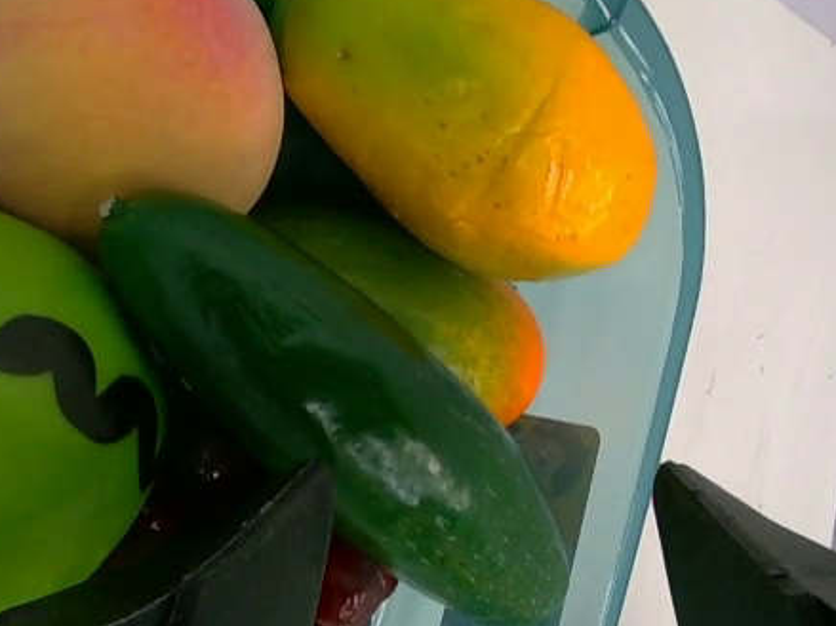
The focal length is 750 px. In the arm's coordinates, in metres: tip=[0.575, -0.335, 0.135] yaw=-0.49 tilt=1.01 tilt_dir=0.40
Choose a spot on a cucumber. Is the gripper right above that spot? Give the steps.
Cucumber: pixel (334, 402)
Where the gripper would land: (433, 467)
Offset right in the picture ~ -0.022 m
Offset up in the picture ~ 0.016 m
Picture right, in the arm's axes = (cos(yaw), sin(yaw)) = (cos(-0.49), sin(-0.49)) = (0.882, -0.471)
Picture up, in the arm's axes = (-sin(yaw), cos(yaw)) = (0.471, 0.882)
Move = offset right * picture right + offset up * picture up = -0.022 * (0.882, -0.471) + 0.016 * (0.471, 0.882) = (-0.012, 0.024) m
Goal = tip + move = (0.575, -0.335) + (-0.012, 0.024) = (0.563, -0.311) m
Length of the move = sqrt((-0.012)**2 + 0.024**2) = 0.027 m
Lined up (within 0.02 m)? 0.027 >= 0.02, so no
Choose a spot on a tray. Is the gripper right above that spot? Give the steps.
Tray: pixel (610, 364)
Where the gripper would land: (433, 467)
Offset right in the picture ~ 0.101 m
Offset up in the picture ~ 0.013 m
Picture right, in the arm's axes = (cos(yaw), sin(yaw)) = (cos(-0.49), sin(-0.49)) = (0.882, -0.471)
Picture up, in the arm's axes = (-sin(yaw), cos(yaw)) = (0.471, 0.882)
Move = offset right * picture right + offset up * picture up = 0.101 * (0.882, -0.471) + 0.013 * (0.471, 0.882) = (0.095, -0.036) m
Goal = tip + move = (0.575, -0.335) + (0.095, -0.036) = (0.670, -0.371) m
Length of the move = sqrt(0.095**2 + (-0.036)**2) = 0.102 m
Lined up (within 0.02 m)? 0.102 >= 0.02, so no
